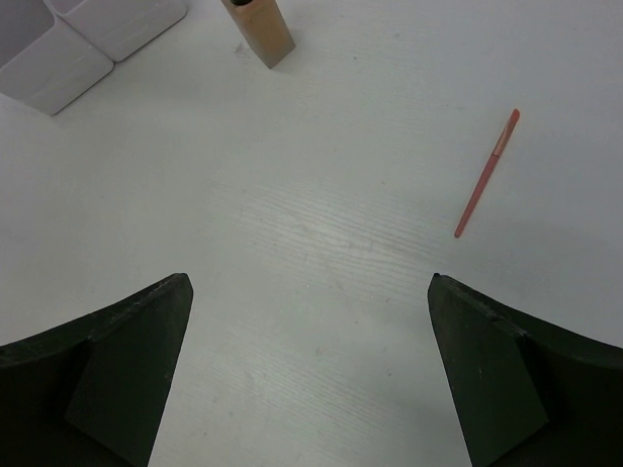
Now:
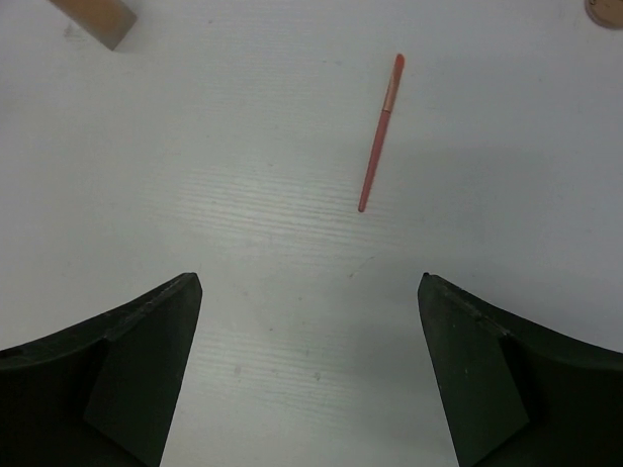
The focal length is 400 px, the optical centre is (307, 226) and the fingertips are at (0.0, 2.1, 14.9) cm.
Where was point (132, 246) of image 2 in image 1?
[252, 229]
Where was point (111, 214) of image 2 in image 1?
[241, 199]
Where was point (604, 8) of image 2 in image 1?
out of view
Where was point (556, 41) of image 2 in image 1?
out of view
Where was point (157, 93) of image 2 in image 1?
[300, 109]
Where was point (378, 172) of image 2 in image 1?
[478, 206]
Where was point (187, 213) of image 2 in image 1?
[304, 210]
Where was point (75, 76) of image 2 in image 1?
[236, 84]
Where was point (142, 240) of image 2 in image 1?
[261, 225]
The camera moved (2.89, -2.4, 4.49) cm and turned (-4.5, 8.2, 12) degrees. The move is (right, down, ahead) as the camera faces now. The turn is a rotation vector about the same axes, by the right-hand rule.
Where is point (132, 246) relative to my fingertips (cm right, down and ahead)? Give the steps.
In image 1: (252, 229)
Lens distortion: small
Corrected for the turn = (252, 229) rotated by (4.5, -8.2, -12) degrees = (191, 215)
Shift in x = 191 − 132 = 59 px
Pixels from centre = 191 − 307 = -116 px
Depth = (focal length × move right − pixels from centre × move ahead) / shift = (400 × 2.89 − (-116) × 4.49) / 59 = (1156 − (-520.84)) / 59 = 1676.84 / 59 = 28.4 cm
Right of the camera = (x − centre x) × depth / focal length = (132 − 307) × 28.4 / 400 = -12.4 cm
Down from the camera = (y − centre y) × depth / focal length = (246 − 226) × 28.4 / 400 = 1.4 cm
From the fingertips = (right, down, depth) − fingertips = (-12.4, 1.4, 28.4) − (0.0, 2.1, 14.9) = (-12.4, -0.7, 13.5) cm
Between the fingers? no
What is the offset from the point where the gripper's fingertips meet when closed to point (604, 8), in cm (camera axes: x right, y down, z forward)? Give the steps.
In image 1: out of view, so can't triangulate
Depth ≈ 23.4 cm
Right of the camera ≈ 17.6 cm
Down from the camera ≈ -13.0 cm
From the fingertips = (right, down, depth) − fingertips = (17.6, -13.0, 23.4) − (0.0, 2.1, 14.9) = (17.6, -15.1, 8.5) cm
Between the fingers? no
